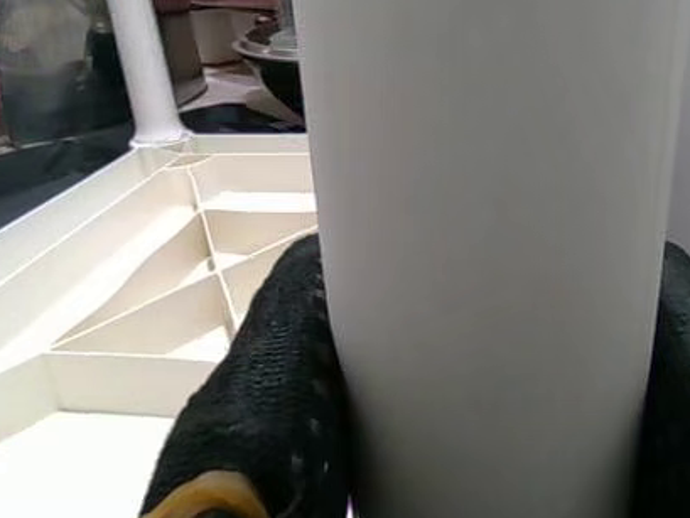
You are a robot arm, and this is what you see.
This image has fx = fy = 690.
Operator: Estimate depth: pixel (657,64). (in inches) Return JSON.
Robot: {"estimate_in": 2.1}
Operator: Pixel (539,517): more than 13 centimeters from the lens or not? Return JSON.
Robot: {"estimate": false}
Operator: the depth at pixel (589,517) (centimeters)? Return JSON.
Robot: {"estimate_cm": 6.8}
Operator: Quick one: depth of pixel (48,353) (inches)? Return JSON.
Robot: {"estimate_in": 11.9}
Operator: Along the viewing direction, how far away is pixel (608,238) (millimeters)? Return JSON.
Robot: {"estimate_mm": 56}
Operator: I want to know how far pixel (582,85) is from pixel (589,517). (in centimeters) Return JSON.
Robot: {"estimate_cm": 4.4}
